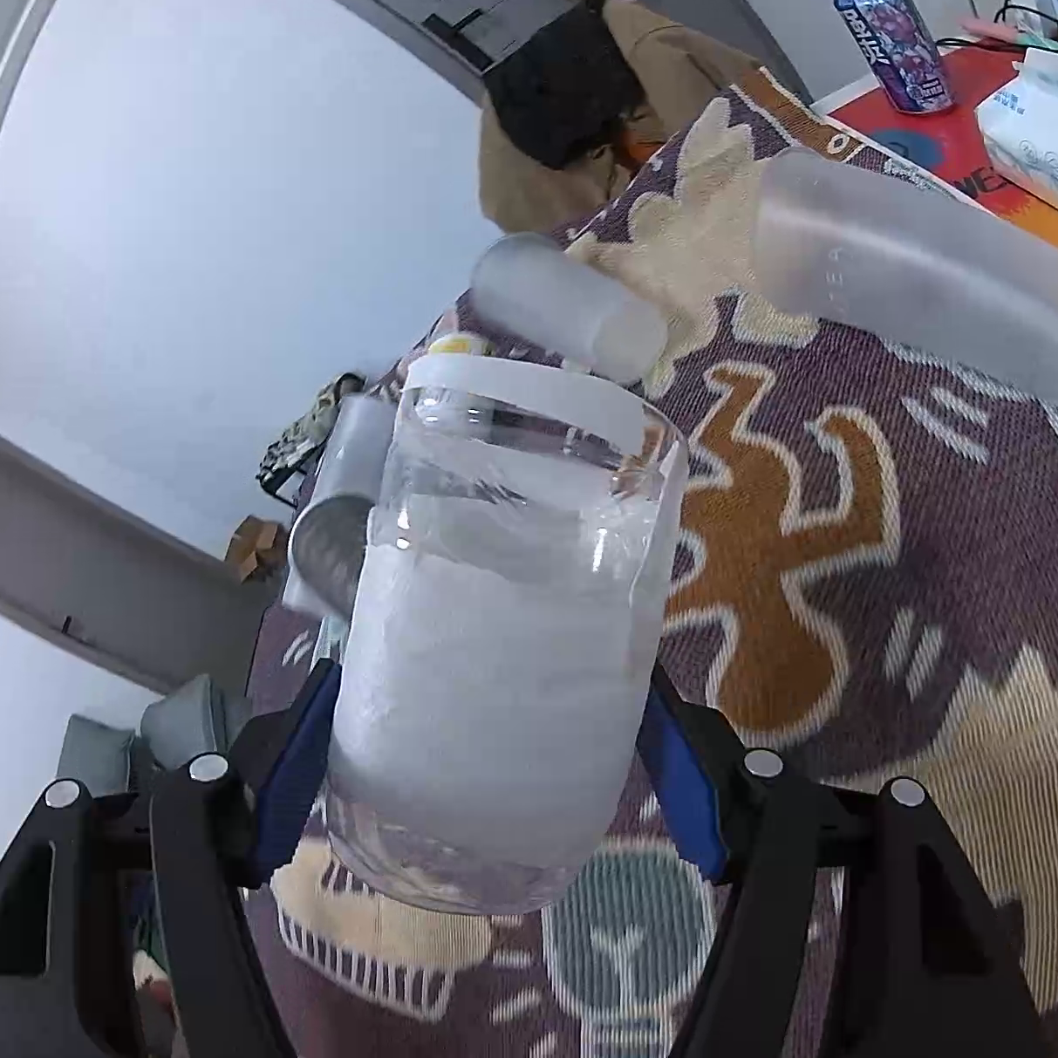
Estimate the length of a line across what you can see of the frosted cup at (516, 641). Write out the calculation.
True span ≈ 5.3 cm
Edges: (353, 611), (651, 667)
Span in pixels = sqrt((651 - 353)^2 + (667 - 611)^2) = 303 px
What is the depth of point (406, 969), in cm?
21.6
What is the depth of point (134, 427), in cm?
210.7
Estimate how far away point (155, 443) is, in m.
2.188
